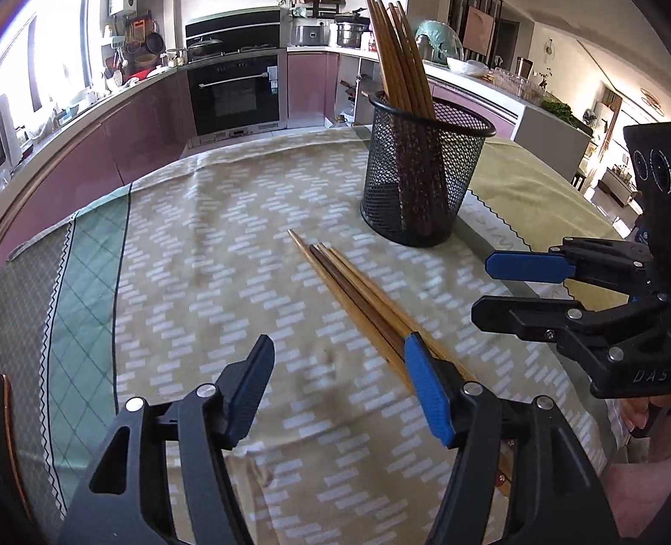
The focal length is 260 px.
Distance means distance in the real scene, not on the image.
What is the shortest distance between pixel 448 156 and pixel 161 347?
20.6 cm

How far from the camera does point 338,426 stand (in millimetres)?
111

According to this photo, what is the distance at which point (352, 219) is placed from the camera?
0.206m

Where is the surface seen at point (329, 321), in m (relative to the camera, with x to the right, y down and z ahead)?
(-0.003, 0.028, 0.149)

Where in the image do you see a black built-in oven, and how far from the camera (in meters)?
(234, 98), 1.729 meters

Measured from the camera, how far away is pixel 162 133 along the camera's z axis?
1236mm

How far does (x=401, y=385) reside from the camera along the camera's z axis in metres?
0.126

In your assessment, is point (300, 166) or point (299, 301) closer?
point (299, 301)

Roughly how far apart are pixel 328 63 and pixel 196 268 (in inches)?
90.73

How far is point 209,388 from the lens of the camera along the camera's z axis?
7.2cm

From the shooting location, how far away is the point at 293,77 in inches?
68.62

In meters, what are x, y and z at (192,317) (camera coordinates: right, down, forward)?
(-0.087, 0.027, 0.142)

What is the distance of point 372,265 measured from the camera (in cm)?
17.7

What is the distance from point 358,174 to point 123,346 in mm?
251

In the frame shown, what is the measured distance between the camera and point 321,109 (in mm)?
2077

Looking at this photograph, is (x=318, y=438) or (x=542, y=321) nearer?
(x=542, y=321)

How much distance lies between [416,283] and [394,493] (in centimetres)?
12.8

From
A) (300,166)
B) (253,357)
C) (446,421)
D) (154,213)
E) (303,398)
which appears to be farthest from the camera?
(300,166)

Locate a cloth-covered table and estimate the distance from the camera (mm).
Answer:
(200,259), 170 mm
